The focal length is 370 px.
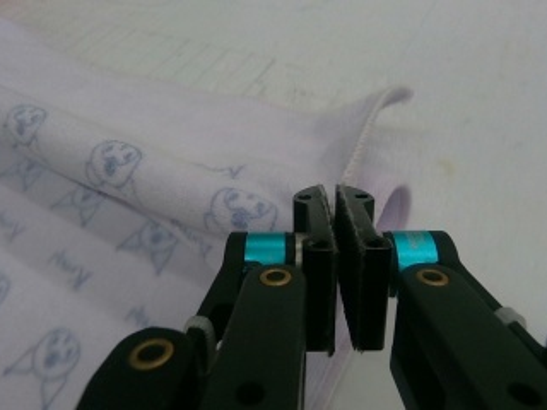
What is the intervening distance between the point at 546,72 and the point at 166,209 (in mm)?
210

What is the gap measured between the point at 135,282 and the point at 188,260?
0.025 metres

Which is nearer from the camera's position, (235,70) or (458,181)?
(458,181)

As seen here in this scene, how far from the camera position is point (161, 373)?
51 millimetres

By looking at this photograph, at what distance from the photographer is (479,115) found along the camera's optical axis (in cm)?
18.4

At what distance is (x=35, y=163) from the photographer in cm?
21.8

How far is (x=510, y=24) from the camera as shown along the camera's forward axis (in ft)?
0.730

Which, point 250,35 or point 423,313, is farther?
point 250,35

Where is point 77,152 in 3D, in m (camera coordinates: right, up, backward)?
(-0.092, 0.025, -0.179)

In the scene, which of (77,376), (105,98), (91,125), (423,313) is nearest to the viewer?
(423,313)

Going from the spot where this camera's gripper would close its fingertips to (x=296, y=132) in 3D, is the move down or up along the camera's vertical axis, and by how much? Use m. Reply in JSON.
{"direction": "up", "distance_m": 0.044}

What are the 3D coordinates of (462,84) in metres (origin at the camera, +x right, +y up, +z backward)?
(0.104, 0.066, -0.199)

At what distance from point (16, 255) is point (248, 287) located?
172 mm

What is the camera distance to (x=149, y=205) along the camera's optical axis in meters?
0.168

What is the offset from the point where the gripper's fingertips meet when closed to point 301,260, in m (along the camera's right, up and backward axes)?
(-0.008, -0.006, 0.032)

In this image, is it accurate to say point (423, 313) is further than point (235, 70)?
No

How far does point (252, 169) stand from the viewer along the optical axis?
0.567ft

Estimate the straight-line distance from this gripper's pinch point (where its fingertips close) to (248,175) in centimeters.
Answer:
6.6

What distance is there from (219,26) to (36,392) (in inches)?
9.98

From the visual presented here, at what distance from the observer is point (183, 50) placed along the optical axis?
272 mm

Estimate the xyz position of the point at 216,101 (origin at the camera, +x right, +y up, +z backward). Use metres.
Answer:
(-0.034, 0.062, -0.225)

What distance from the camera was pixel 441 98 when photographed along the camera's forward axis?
196mm

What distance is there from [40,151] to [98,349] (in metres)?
0.105

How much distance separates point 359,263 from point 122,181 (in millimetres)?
128

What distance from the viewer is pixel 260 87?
22.9 centimetres

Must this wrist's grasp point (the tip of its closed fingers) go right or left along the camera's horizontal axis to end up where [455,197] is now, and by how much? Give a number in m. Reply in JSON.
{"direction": "right", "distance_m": 0.065}

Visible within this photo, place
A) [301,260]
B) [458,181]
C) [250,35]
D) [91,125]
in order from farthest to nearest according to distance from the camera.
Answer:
[250,35] → [91,125] → [458,181] → [301,260]
